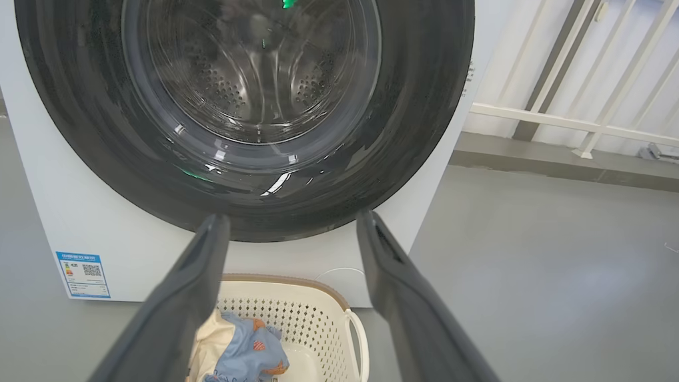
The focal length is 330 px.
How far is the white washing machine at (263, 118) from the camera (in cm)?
41.6
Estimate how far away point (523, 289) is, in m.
0.75
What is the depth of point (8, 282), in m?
0.57
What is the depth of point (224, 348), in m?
0.42
